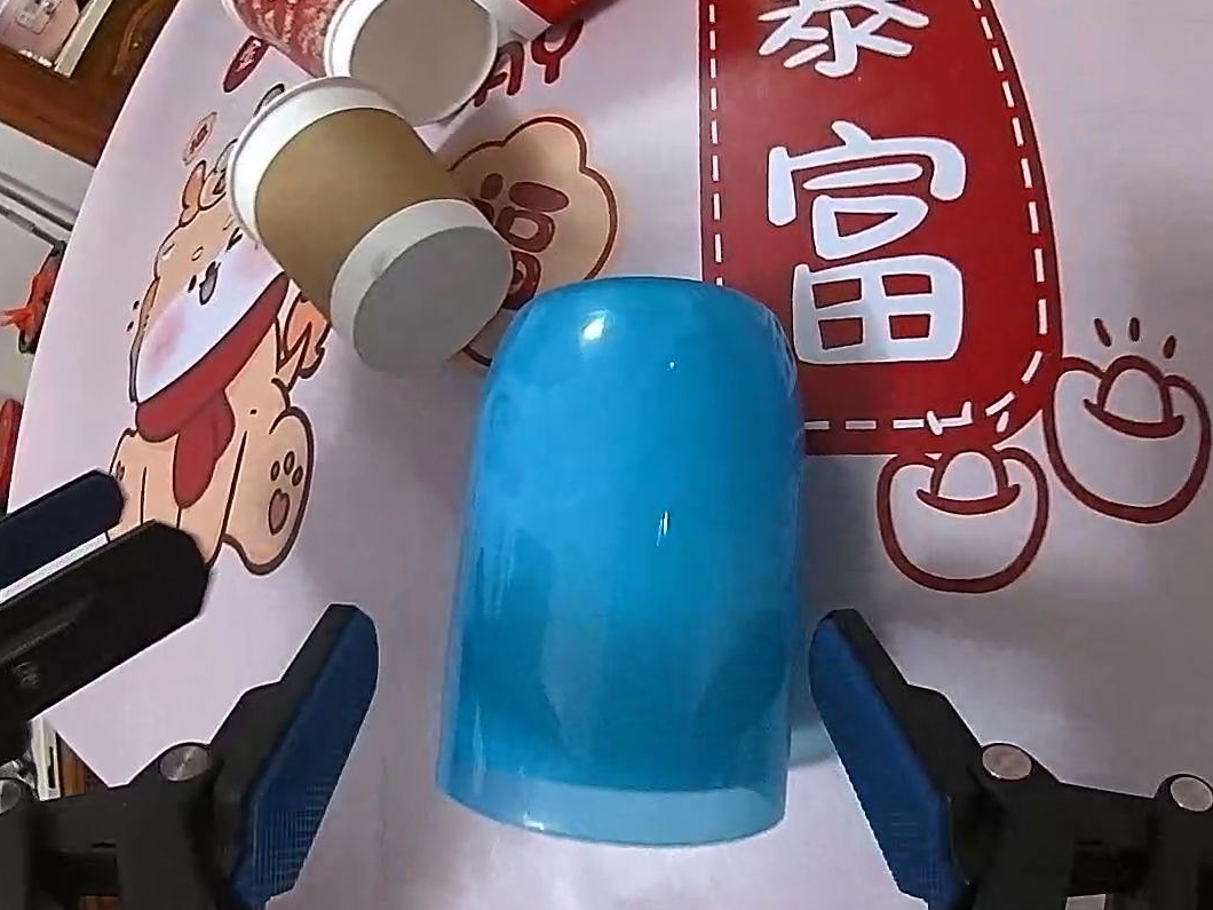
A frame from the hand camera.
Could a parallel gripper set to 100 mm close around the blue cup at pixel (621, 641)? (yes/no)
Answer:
Yes
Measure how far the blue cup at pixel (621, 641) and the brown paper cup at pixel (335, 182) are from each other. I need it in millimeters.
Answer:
147 mm
